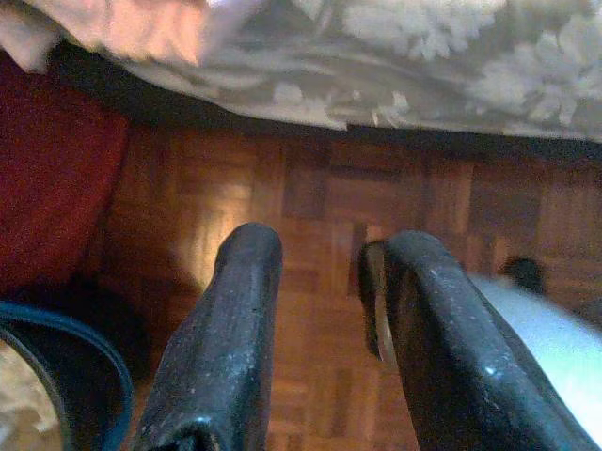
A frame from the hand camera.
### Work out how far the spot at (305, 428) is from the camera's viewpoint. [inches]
The spot at (305, 428) sits about 26.2 in away.

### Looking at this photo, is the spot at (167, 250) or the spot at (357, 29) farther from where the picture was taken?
Looks like the spot at (167, 250).

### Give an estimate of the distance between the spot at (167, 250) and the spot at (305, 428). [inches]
Around 15.5 in, point to point.

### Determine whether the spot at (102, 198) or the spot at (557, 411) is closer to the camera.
The spot at (557, 411) sits closer.

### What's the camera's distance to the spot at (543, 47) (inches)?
I'd say 12.5 in.

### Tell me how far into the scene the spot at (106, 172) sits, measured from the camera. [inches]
I'd estimate 23.4 in.

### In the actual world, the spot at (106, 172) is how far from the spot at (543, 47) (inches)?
~23.0 in

